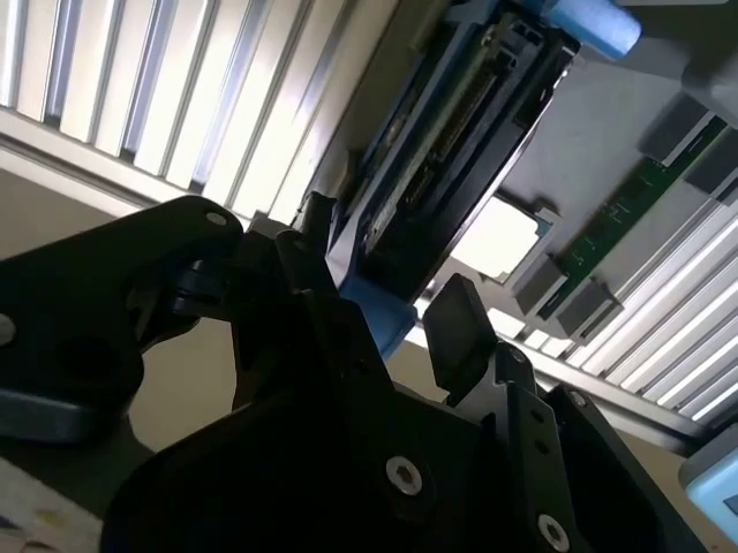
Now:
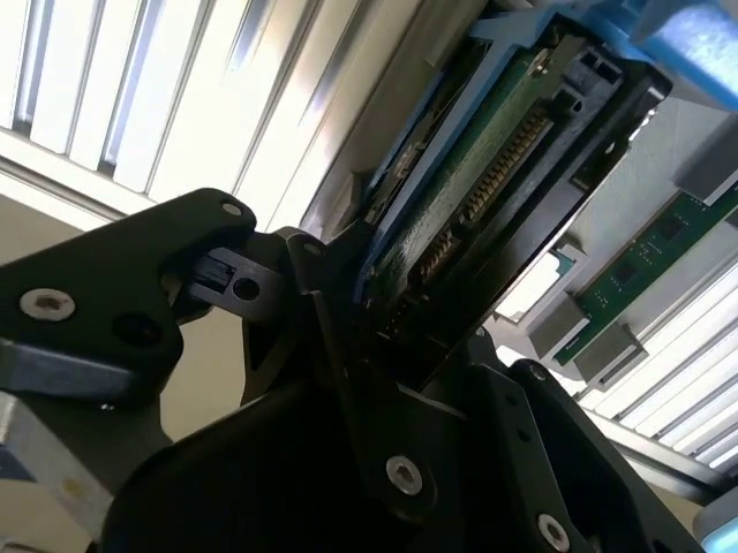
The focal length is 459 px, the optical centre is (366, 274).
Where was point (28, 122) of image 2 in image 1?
[56, 116]
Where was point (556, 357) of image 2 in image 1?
[539, 313]
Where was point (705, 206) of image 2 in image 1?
[664, 168]
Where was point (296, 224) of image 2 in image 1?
[298, 202]
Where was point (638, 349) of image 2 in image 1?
[614, 303]
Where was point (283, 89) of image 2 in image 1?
[282, 77]
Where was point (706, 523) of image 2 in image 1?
[690, 473]
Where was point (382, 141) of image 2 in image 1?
[373, 120]
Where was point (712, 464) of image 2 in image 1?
[694, 417]
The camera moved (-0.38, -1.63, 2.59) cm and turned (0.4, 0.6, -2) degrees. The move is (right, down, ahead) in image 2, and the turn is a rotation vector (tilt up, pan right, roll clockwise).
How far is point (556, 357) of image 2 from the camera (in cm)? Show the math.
Same point in image 1: (539, 313)
Lens distortion: small
With the camera's turn undone = (539, 313) rotated by (-0.4, -0.6, 2) degrees = (532, 322)
Disparity in y = 322 - 357 = -35 px
Pixels from centre = 322 - 274 = 48 px
Depth = (focal length * move down - pixels from centre * move ahead) / disparity = (459 * (-1.63) - 48 * 2.59) / (-35) = (-748.17 - 124.32) / (-35) = -872.49 / (-35) = 24.9 cm
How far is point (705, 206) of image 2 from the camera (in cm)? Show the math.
Same point in image 1: (664, 168)
Lens distortion: small
With the camera's turn undone = (664, 168) rotated by (-0.4, -0.6, 2) degrees = (660, 182)
Disparity in x = 660 - 705 = -45 px
Pixels from centre = 660 - 366 = 294 px
Depth = (focal length * move right - pixels from centre * move ahead) / disparity = (459 * (-0.38) - 294 * 2.59) / (-45) = (-174.42 - 761.46) / (-45) = -935.88 / (-45) = 20.8 cm
